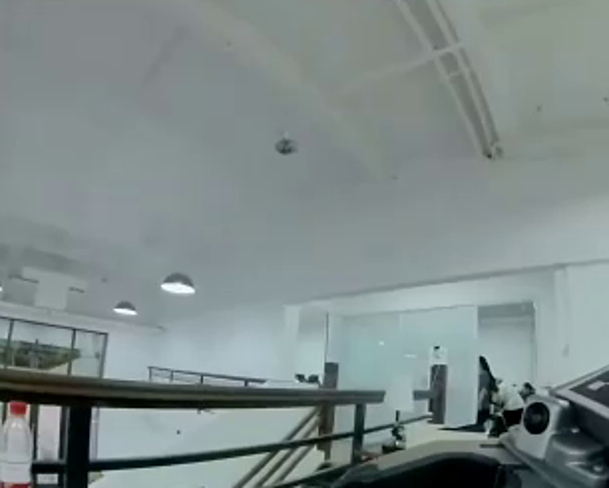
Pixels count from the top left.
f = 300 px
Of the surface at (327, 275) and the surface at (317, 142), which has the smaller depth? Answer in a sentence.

Comparing the surface at (327, 275) and the surface at (317, 142), the smaller distance from the camera belongs to the surface at (317, 142).

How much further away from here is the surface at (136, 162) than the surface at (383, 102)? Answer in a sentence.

The offset in depth of the surface at (136, 162) relative to the surface at (383, 102) is 0.67 m.

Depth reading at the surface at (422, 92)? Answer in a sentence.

The photo places the surface at (422, 92) at a depth of 2.68 m.

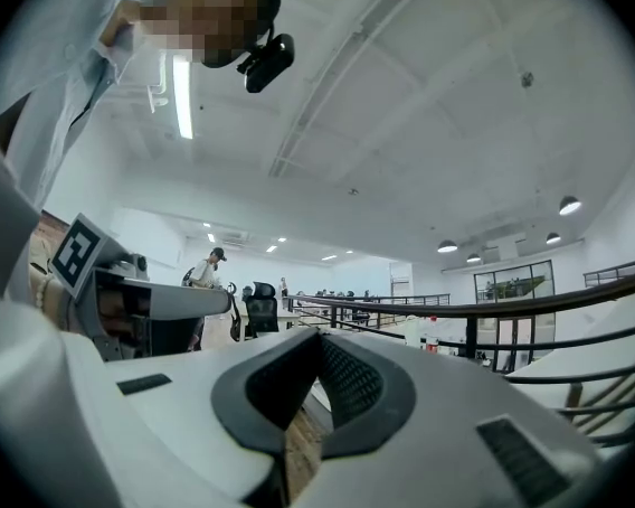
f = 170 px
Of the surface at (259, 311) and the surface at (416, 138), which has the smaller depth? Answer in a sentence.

Comparing the surface at (259, 311) and the surface at (416, 138), the smaller distance from the camera belongs to the surface at (259, 311).

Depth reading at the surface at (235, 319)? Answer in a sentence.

The photo places the surface at (235, 319) at a depth of 2.14 m.

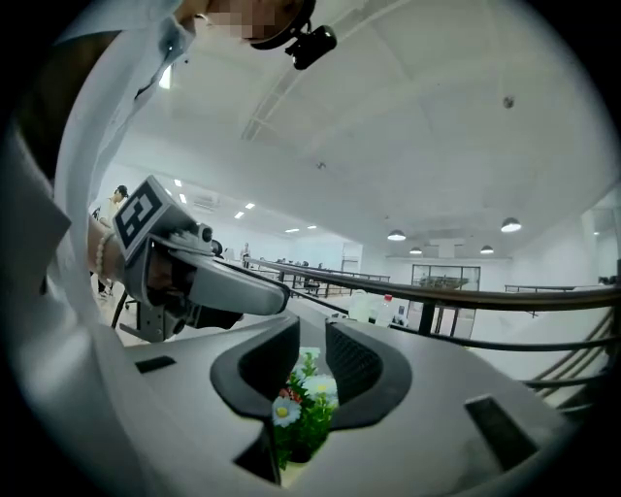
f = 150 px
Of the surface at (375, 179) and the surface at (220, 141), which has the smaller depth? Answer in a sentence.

Comparing the surface at (375, 179) and the surface at (220, 141), the smaller distance from the camera belongs to the surface at (220, 141).

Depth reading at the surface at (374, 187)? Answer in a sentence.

The photo places the surface at (374, 187) at a depth of 3.74 m.

